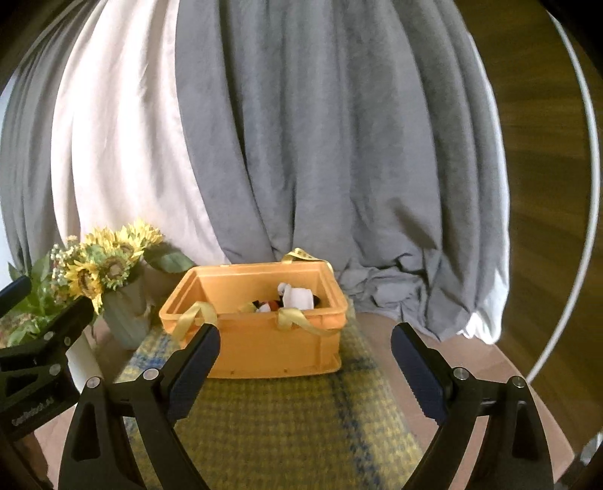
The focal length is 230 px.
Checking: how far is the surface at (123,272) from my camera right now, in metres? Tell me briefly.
Along the camera's viewing axis, the surface at (123,272) is 0.301m out.

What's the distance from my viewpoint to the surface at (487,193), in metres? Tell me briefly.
The range from the camera to the surface at (487,193) is 0.321m.

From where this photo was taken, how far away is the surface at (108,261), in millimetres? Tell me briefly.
The range from the camera to the surface at (108,261) is 293mm.

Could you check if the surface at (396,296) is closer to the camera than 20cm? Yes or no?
No

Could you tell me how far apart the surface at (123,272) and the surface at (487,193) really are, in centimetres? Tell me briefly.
The distance separating the surface at (123,272) and the surface at (487,193) is roughly 65.9cm.

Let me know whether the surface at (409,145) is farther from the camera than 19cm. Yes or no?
Yes

